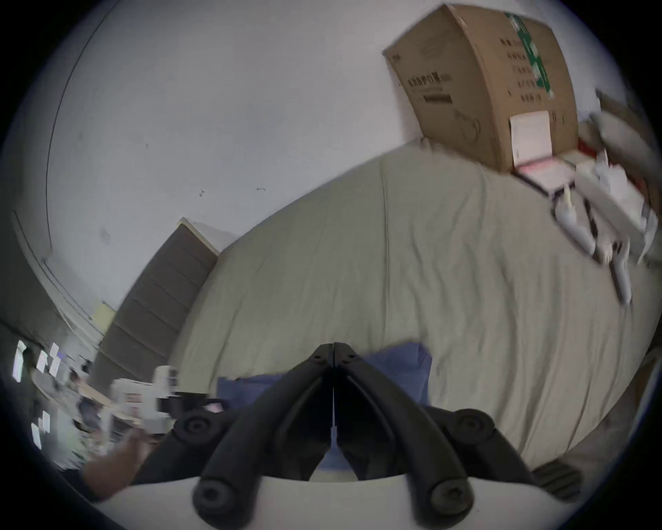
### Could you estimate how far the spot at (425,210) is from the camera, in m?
0.447 m.

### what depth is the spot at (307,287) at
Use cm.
48.7 cm.

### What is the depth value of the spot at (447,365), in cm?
22.2 cm.

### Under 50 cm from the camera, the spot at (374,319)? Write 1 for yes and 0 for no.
1

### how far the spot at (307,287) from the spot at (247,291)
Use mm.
284 mm.

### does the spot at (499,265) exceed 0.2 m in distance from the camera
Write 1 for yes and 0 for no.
1

